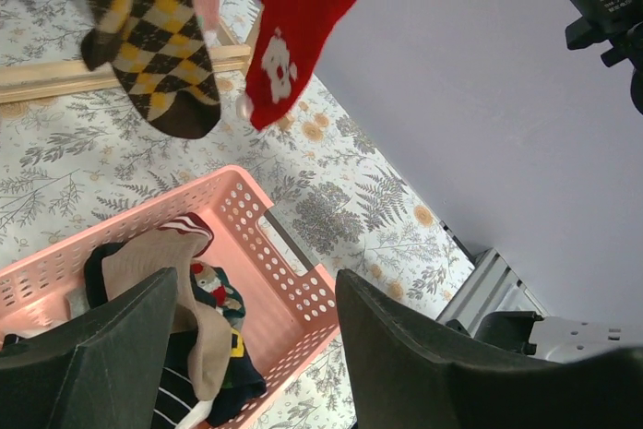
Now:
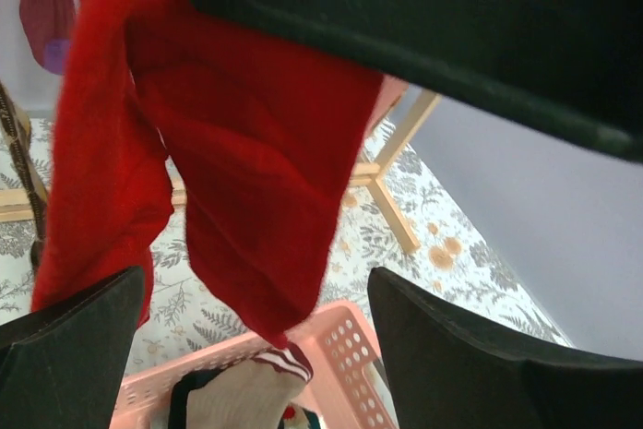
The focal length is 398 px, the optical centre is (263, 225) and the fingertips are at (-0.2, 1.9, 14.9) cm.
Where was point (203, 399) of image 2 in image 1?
[117, 261]
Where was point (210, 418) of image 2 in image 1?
[127, 273]
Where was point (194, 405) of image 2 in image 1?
[109, 268]
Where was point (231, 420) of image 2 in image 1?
[147, 270]
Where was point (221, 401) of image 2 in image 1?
[135, 258]
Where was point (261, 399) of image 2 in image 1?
[171, 248]
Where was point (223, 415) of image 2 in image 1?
[139, 268]
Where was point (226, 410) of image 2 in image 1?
[141, 263]
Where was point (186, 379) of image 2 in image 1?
[97, 253]
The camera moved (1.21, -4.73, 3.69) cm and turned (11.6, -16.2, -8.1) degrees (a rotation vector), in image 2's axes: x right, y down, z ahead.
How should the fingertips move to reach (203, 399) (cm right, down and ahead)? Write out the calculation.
In image 1: (117, 261)
Lens distortion: small
With the camera's turn undone = (117, 261) rotated by (-11.6, 16.2, 8.1) degrees = (224, 327)
Parallax in y = 327 − 399 = -72 px
Pixels from centre = 327 − 225 = 102 px
Depth = (focal length × move down − pixels from centre × move ahead) / parallax = (398 × (-4.73) − 102 × 3.69) / (-72) = (-1882.54 − 376.38) / (-72) = -2258.92 / (-72) = 31.4 cm
Right of the camera ≈ -4.8 cm
Down from the camera ≈ 13.9 cm
From the fingertips = (right, down, depth) − fingertips = (-4.8, 13.9, 31.4) − (-0.2, 1.9, 14.9) = (-4.6, 12.0, 16.5) cm
If I closed now, would that point be between the fingertips? no
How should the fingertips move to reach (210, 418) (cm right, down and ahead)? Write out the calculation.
In image 1: (127, 273)
Lens distortion: small
With the camera's turn undone = (127, 273) rotated by (-11.6, 16.2, 8.1) degrees = (231, 341)
Parallax in y = 341 − 418 = -77 px
Pixels from centre = 341 − 225 = 116 px
Depth = (focal length × move down − pixels from centre × move ahead) / parallax = (398 × (-4.73) − 116 × 3.69) / (-77) = (-1882.54 − 428.04) / (-77) = -2310.58 / (-77) = 30.0 cm
Right of the camera ≈ -4.0 cm
Down from the camera ≈ 14.7 cm
From the fingertips = (right, down, depth) − fingertips = (-4.0, 14.7, 30.0) − (-0.2, 1.9, 14.9) = (-3.8, 12.8, 15.1) cm
If I closed now, would that point be between the fingertips? no
